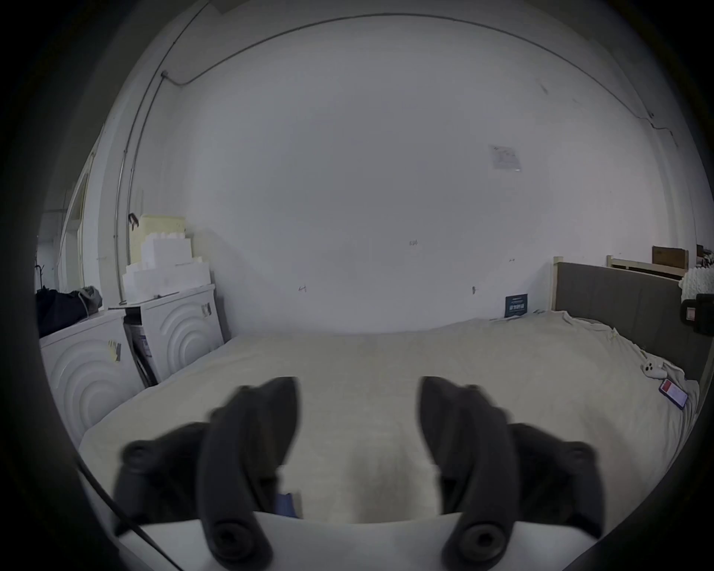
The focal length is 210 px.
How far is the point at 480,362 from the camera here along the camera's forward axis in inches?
25.72

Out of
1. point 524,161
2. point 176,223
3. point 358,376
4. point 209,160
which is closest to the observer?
point 358,376

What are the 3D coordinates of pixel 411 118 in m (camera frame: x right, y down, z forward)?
(0.318, -0.998, 0.969)

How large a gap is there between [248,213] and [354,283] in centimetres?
81.2

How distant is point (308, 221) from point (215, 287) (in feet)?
2.786

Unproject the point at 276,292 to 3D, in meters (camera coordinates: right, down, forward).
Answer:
(-0.502, 0.042, 1.237)

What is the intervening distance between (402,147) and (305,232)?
2.464ft

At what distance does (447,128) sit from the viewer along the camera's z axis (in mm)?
954

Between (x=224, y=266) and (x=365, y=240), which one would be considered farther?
(x=224, y=266)

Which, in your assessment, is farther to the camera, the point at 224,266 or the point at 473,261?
the point at 224,266

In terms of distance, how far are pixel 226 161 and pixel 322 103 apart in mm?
768

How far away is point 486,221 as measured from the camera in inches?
40.37

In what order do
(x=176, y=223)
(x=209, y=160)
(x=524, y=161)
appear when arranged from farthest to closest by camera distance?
(x=209, y=160) → (x=176, y=223) → (x=524, y=161)

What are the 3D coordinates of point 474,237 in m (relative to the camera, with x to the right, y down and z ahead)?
(0.656, -0.271, 1.051)

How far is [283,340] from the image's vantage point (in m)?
1.064

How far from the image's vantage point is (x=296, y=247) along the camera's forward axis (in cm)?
117.8

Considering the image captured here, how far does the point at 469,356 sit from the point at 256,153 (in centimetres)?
163.6

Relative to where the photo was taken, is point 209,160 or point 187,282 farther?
point 209,160

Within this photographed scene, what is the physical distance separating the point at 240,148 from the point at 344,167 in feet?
2.602

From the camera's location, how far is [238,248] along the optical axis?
122.8 cm

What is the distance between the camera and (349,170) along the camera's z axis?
1.071 meters

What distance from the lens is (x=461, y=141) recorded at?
0.960 m

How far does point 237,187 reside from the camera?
3.810 feet
